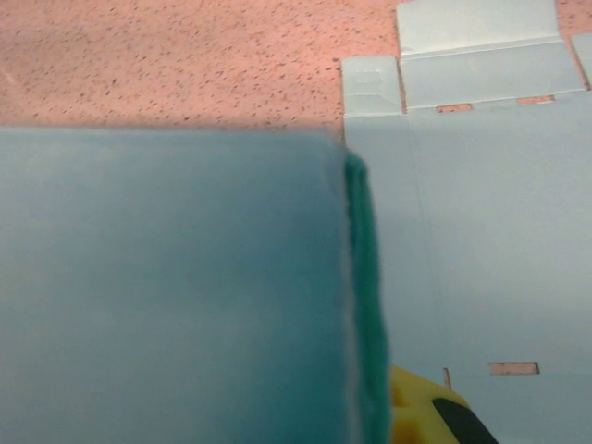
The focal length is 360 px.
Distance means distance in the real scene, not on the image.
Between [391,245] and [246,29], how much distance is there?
20.4cm

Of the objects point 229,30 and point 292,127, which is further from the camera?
point 229,30

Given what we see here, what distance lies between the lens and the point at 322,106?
23.3cm

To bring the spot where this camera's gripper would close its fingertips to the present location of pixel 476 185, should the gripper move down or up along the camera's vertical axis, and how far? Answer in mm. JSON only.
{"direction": "up", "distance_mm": 56}

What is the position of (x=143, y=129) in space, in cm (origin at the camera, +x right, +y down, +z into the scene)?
(-10.6, -6.7, 25.0)

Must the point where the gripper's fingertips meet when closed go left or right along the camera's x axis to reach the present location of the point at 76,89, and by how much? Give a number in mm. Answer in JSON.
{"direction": "left", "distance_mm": 175}

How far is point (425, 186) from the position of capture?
198 mm

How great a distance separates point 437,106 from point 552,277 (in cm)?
11.4

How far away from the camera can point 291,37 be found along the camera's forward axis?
10.40 inches

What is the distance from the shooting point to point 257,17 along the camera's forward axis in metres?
0.280

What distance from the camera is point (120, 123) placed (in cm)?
25.8

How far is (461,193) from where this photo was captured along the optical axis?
193 mm

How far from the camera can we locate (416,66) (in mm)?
233

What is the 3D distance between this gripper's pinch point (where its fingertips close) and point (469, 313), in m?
0.110

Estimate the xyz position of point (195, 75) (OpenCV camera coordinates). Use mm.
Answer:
(-75, -110, 265)

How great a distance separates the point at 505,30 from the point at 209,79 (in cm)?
20.0

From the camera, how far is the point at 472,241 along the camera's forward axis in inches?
7.16

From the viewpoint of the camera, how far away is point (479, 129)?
0.207 m

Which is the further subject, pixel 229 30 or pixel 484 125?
pixel 229 30

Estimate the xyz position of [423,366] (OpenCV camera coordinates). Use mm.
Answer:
(57, 64, 163)

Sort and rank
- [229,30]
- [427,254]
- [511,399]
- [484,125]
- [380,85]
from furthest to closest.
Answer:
[229,30]
[380,85]
[484,125]
[427,254]
[511,399]

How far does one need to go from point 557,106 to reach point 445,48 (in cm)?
7.6

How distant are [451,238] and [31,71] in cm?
35.0

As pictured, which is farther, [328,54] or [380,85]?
[328,54]

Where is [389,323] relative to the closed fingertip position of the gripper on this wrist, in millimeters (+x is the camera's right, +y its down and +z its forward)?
(43, 12, 80)

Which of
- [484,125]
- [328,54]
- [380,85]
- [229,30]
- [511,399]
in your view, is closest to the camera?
[511,399]
